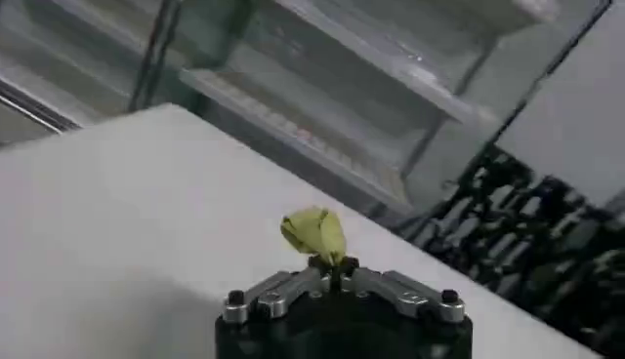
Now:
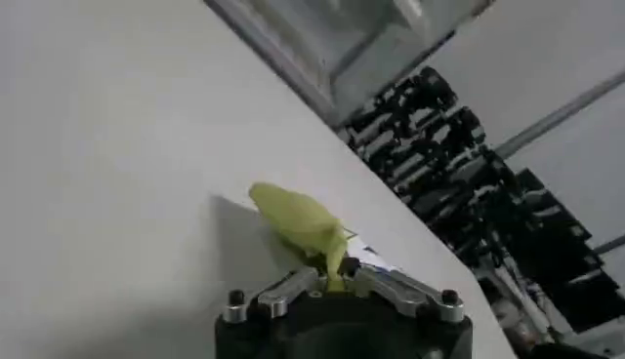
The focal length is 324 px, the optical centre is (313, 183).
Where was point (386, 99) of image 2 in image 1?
[462, 183]
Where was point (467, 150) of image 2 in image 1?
[568, 215]
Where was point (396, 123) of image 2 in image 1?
[477, 207]
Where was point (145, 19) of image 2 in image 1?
[261, 213]
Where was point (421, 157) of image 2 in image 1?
[514, 235]
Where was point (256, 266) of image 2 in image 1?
out of view
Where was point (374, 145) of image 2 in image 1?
[461, 232]
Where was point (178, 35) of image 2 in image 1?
[282, 214]
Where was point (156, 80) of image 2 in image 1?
[277, 262]
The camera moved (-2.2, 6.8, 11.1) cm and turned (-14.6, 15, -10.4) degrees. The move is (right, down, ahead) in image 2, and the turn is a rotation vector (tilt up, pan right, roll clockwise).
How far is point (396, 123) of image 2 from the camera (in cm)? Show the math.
In image 1: (477, 207)
Lens distortion: small
Corrected for the turn = (477, 207) rotated by (14.6, -15, 10.4) degrees = (382, 145)
Parallax in y = 145 - 123 = 22 px
Pixels from centre = 145 - 183 = -38 px
Depth = (focal length * move down - pixels from centre * move ahead) / parallax = (324 * 6.8 - (-38) * 11.1) / 22 = (2203.2 - (-421.8)) / 22 = 2625 / 22 = 119.3 cm
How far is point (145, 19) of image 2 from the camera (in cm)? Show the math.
In image 1: (261, 213)
Lens distortion: small
Corrected for the turn = (261, 213) rotated by (14.6, -15, 10.4) degrees = (169, 110)
Parallax in y = 110 - 19 = 91 px
Pixels from centre = 110 - 183 = -73 px
Depth = (focal length * move down - pixels from centre * move ahead) / parallax = (324 * 6.8 - (-73) * 11.1) / 91 = (2203.2 - (-810.3)) / 91 = 3013.5 / 91 = 33.1 cm
